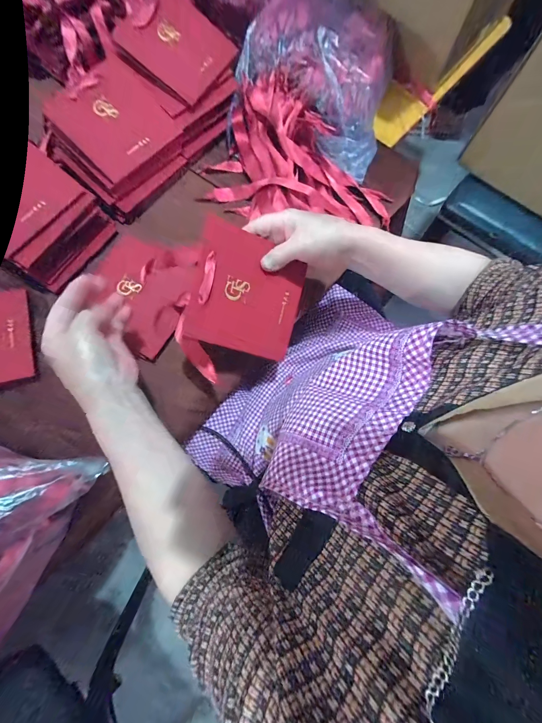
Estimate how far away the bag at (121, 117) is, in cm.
44.0
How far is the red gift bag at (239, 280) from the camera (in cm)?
35.3
